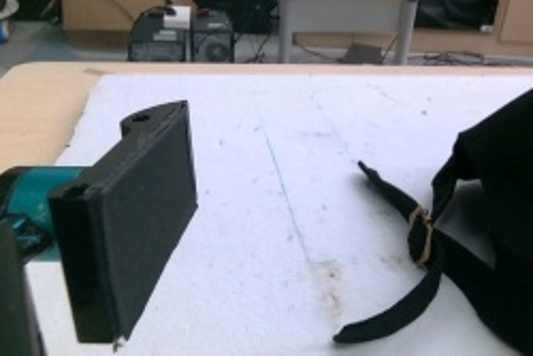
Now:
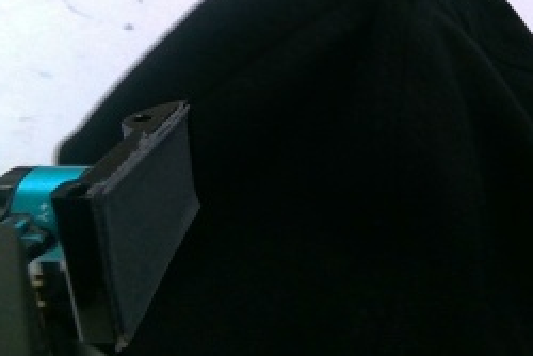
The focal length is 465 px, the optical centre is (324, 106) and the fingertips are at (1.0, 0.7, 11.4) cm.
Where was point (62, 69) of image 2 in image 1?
[384, 125]
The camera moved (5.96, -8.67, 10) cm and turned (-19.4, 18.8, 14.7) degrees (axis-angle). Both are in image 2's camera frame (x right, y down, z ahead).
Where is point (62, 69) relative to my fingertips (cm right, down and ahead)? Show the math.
In image 1: (384, 125)
Lens distortion: small
Corrected for the turn = (384, 125) rotated by (19.4, -18.8, -14.7) degrees = (211, -34)
Parallax in x = 211 − 62 = 149 px
Pixels from centre = 211 − 324 = -113 px
Depth = (focal length × move right − pixels from centre × move ahead) / parallax = (465 × 5.96 − (-113) × 10) / 149 = (2771.4 − (-1130)) / 149 = 3901.4 / 149 = 26.2 cm
Right of the camera = (x − centre x) × depth / focal length = (62 − 324) × 26.2 / 465 = -14.8 cm
Down from the camera = (y − centre y) × depth / focal length = (69 − 106) × 26.2 / 465 = -2.1 cm
From the fingertips = (right, down, depth) − fingertips = (-14.8, -2.1, 26.2) − (1.0, 0.7, 11.4) = (-15.8, -2.8, 14.8) cm
Is that point where the fingertips would close? no
